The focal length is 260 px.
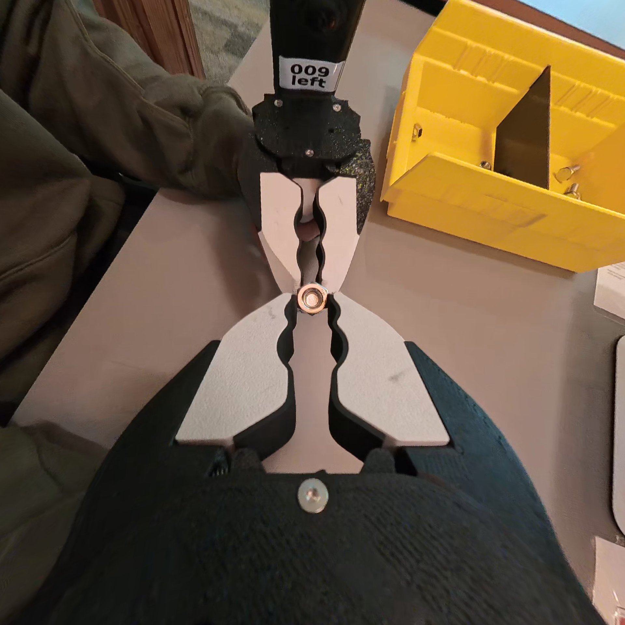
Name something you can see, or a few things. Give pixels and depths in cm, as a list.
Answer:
- yellow bin (473, 209): 26.8 cm

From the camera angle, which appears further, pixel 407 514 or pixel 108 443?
pixel 108 443

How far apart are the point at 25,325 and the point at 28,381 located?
0.061 m

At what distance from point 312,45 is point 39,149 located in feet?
0.699

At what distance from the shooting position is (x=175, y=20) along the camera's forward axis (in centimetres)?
61.2

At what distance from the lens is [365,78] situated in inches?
14.46

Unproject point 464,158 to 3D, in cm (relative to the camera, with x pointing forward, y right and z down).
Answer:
(35.6, 20.6, -20.9)

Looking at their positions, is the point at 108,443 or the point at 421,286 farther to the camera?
the point at 421,286

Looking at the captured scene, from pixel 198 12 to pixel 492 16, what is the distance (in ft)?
5.735

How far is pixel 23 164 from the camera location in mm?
193

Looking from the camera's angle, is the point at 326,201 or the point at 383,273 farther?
the point at 383,273

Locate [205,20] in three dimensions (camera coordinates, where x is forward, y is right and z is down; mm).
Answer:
(1304, -532, -1450)

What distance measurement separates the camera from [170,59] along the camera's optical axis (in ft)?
2.094

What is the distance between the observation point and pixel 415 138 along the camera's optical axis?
1.134ft

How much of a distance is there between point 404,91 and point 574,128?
0.803ft

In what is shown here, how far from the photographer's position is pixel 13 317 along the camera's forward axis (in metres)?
0.211

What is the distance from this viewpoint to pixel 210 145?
23.9 cm

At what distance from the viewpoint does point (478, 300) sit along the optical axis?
1.012 ft
